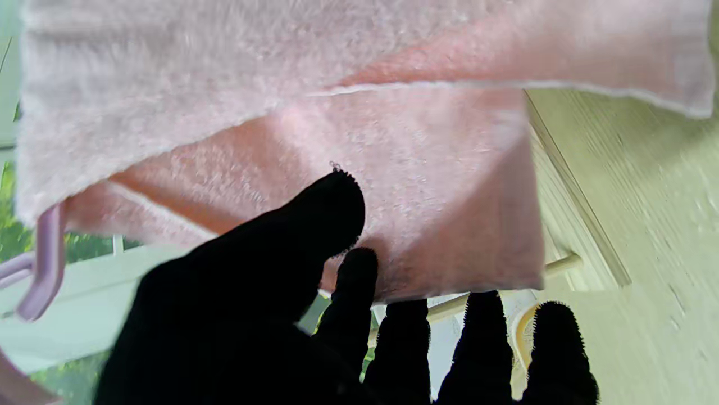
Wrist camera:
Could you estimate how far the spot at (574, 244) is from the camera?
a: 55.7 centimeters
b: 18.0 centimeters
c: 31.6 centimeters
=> c
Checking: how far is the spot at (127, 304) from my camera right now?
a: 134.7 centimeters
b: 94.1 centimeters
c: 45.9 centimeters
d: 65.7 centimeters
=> c
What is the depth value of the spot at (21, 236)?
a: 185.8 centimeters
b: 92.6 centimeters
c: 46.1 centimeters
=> c
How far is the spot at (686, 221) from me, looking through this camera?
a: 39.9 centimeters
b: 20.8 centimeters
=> b
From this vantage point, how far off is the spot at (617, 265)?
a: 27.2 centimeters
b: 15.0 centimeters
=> a
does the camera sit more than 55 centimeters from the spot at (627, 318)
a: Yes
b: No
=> b
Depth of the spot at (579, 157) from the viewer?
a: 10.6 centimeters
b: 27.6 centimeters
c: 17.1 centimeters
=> b
